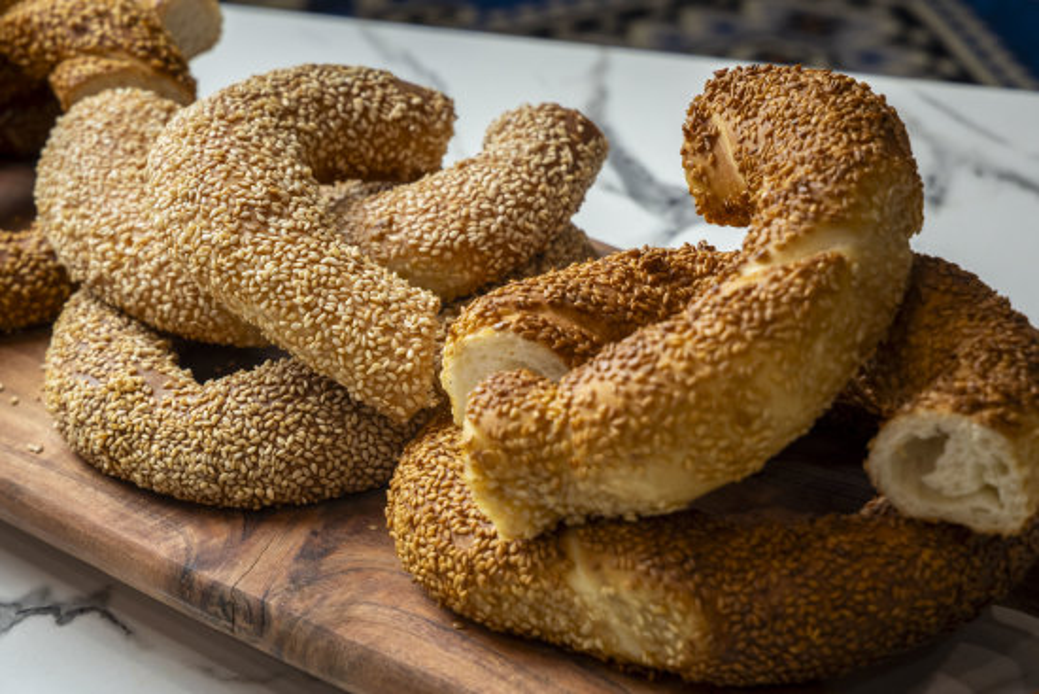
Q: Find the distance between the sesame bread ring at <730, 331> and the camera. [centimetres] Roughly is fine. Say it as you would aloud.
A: forty-one centimetres
